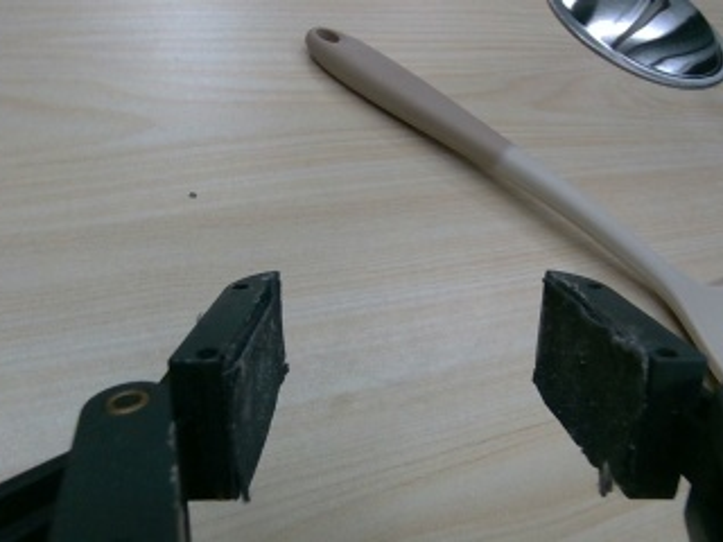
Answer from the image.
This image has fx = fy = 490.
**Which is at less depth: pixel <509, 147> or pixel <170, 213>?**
Pixel <170, 213>

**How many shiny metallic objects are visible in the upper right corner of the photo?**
There is one shiny metallic object in the upper right corner.

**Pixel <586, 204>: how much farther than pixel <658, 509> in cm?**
5.5 centimeters

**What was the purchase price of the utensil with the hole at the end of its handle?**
Cannot be determined from the photo.

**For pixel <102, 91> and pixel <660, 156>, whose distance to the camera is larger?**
Pixel <660, 156>

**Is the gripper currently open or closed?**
It is open.

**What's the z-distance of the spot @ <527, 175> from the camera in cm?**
23.1 centimeters

